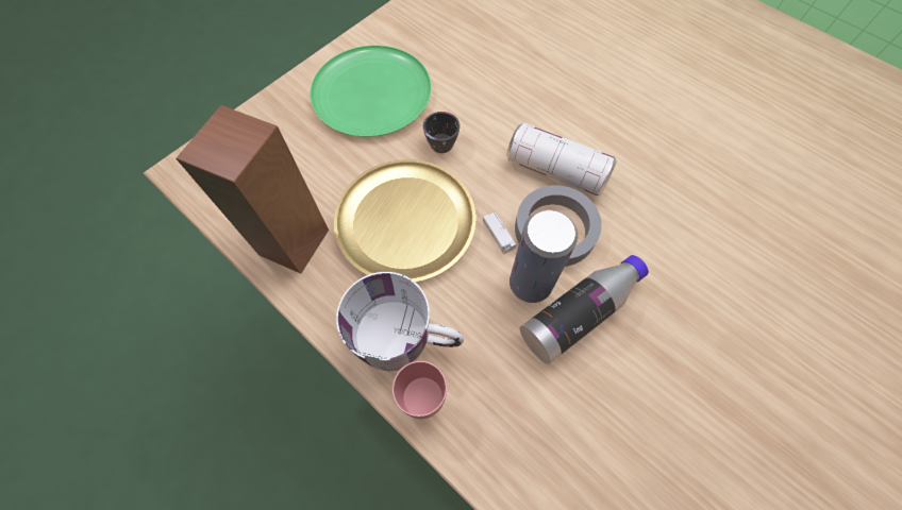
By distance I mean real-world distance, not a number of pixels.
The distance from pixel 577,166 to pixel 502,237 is 0.13 meters.
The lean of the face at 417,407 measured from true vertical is 90 deg.
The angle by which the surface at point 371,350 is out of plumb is 90 deg.
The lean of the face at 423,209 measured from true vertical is 90 deg.
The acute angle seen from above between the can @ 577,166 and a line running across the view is 27 deg.
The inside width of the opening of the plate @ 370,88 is 0.17 meters.
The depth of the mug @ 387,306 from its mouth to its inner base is 0.07 meters.
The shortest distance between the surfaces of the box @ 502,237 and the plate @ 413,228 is 0.01 meters.
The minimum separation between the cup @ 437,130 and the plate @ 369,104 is 0.03 meters.
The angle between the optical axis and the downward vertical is 25 deg.
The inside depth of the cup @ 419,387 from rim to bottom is 0.06 meters.
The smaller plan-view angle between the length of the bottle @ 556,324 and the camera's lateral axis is 36 deg.
